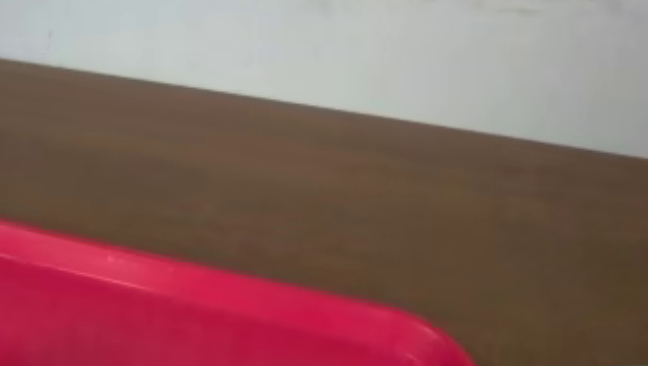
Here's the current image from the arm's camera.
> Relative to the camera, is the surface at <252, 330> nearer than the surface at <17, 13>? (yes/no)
Yes.
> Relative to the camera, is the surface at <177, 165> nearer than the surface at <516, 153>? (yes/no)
Yes.
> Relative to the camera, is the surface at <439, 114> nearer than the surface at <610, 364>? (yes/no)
No.
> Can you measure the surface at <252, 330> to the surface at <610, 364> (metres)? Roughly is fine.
0.19 metres.
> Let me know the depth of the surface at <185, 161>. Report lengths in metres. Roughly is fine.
0.50 metres.
